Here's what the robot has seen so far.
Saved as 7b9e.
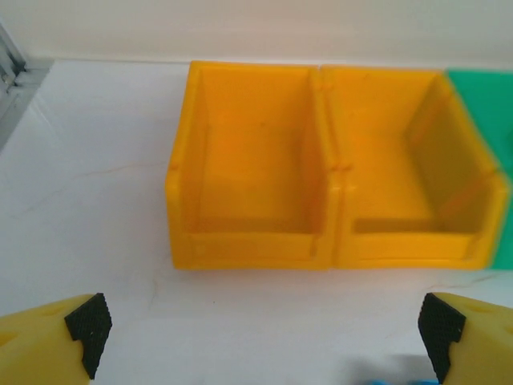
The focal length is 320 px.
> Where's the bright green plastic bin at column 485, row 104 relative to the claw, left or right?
Right.
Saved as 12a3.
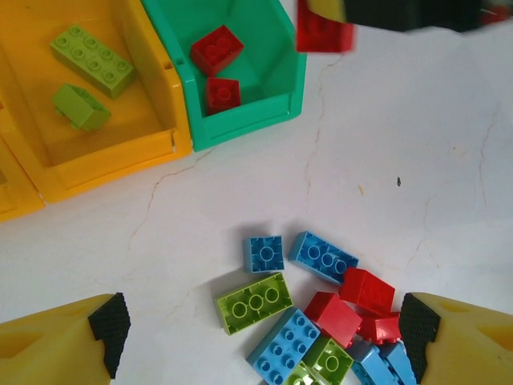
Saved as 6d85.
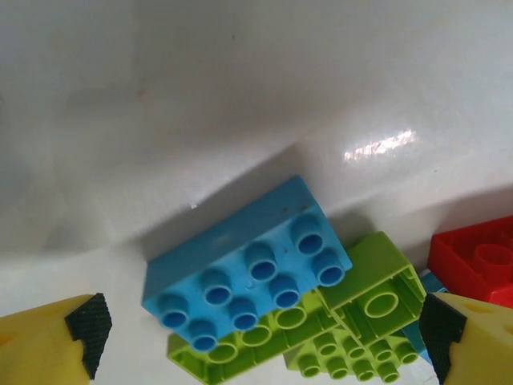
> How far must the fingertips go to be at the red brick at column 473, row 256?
I'd put it at 3.4 in.
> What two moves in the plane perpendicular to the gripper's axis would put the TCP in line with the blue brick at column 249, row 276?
Move 0.2 in to the left and 0.4 in up.
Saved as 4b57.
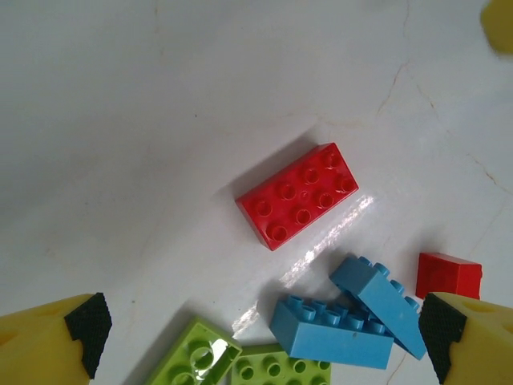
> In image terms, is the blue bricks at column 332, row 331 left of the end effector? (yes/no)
No
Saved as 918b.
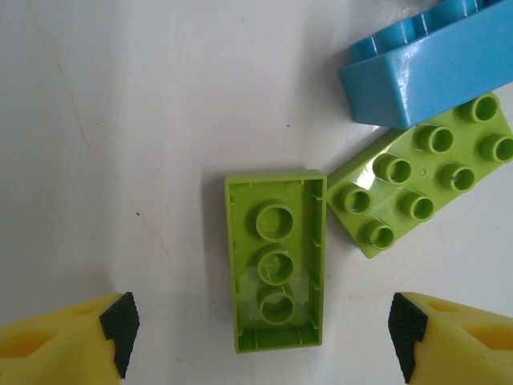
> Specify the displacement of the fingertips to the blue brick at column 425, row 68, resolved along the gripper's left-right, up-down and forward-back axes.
Travel 1.5 in to the right, 2.6 in up and 0.4 in forward.
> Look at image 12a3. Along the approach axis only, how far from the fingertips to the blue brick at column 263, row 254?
About 6.7 in, forward only.
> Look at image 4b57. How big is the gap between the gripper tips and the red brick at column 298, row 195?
Close to 3.5 in.
